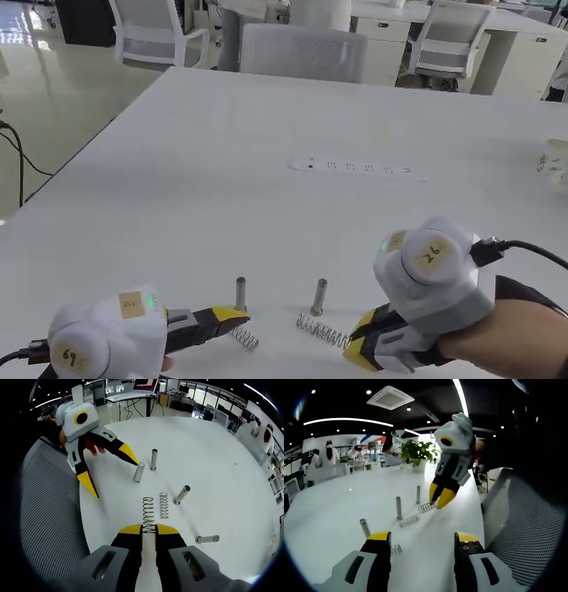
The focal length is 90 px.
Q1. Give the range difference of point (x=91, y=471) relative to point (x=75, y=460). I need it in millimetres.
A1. 102 millimeters.

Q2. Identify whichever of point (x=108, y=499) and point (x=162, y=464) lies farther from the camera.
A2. Point (x=162, y=464).

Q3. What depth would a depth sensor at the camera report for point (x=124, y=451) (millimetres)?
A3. 166 millimeters.

